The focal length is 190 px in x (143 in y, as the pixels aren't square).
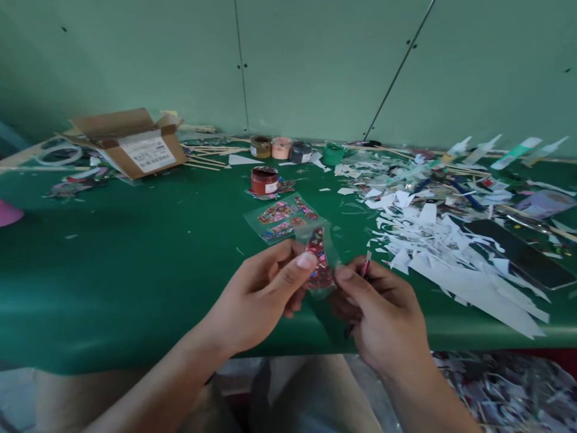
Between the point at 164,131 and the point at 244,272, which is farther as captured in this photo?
the point at 164,131

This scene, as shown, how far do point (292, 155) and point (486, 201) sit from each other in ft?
1.457

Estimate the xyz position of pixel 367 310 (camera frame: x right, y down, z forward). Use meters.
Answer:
(0.058, 0.092, 0.143)

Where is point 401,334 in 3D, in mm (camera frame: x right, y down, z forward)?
(77, 107, 133)

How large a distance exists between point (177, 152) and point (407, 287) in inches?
19.86

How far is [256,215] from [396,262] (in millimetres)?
248

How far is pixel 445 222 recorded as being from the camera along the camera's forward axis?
0.375 meters

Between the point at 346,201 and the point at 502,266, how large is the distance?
0.884 feet

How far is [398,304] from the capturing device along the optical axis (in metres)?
0.152

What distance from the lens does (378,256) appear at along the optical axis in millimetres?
309

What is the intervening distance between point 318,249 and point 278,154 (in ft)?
1.432

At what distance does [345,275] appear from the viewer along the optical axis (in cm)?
16.1

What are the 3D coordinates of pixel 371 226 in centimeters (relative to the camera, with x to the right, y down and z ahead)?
(15.0, 2.4, 35.8)

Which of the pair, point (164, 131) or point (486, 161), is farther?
point (486, 161)

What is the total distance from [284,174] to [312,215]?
0.567 feet

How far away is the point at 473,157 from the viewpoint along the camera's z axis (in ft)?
1.891

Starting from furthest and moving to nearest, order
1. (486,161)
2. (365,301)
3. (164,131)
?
(486,161) > (164,131) > (365,301)

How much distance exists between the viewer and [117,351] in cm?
24.8

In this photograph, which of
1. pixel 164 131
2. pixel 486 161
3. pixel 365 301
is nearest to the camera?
pixel 365 301

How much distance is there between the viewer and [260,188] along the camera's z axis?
1.280 feet

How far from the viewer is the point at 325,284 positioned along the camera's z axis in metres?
0.167

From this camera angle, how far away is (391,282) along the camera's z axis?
16.6cm

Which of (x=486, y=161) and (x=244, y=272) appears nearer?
(x=244, y=272)
